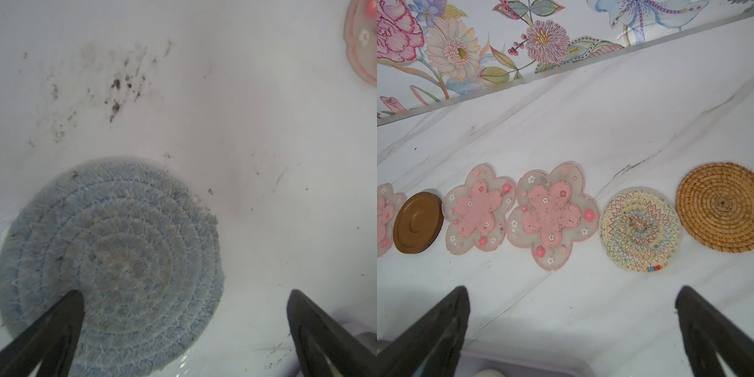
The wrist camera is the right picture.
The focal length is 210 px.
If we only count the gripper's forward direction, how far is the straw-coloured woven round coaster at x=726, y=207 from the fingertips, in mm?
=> 155 millimetres
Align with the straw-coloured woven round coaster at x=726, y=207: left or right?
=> right
